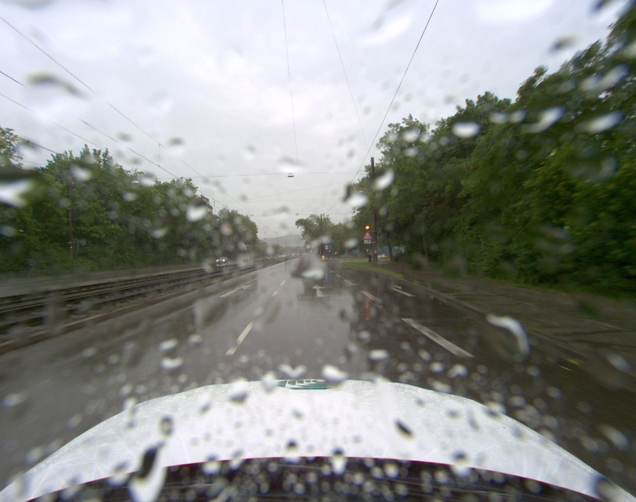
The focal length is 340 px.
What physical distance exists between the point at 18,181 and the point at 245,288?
27588mm

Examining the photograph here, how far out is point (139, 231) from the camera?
170ft

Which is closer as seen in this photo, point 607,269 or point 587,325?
point 587,325

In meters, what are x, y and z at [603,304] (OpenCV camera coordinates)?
(7.45, 1.38, 9.30)

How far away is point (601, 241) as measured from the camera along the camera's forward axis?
9216 mm

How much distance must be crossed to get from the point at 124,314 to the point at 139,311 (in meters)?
0.77

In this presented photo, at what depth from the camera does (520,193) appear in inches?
563

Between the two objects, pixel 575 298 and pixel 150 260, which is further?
pixel 150 260

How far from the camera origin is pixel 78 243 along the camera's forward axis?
38.2 metres

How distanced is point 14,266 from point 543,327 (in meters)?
36.9

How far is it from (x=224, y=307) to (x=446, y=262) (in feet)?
79.9

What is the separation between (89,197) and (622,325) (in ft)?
171

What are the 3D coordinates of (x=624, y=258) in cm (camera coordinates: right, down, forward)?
(752, 18, 876)

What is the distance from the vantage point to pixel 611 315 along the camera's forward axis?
7783 mm

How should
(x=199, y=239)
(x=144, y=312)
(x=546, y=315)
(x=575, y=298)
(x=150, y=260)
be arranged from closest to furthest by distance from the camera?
1. (x=546, y=315)
2. (x=144, y=312)
3. (x=575, y=298)
4. (x=150, y=260)
5. (x=199, y=239)

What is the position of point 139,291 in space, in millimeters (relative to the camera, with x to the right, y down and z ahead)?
(-7921, 1749, 14364)

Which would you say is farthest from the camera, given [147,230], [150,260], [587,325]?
[150,260]

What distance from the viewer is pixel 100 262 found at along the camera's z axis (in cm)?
3996

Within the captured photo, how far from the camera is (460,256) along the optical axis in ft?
73.3

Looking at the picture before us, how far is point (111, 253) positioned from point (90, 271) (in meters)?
5.09

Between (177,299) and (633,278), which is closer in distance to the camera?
(633,278)

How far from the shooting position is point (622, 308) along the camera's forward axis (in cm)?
869

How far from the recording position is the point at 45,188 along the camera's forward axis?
1297 inches
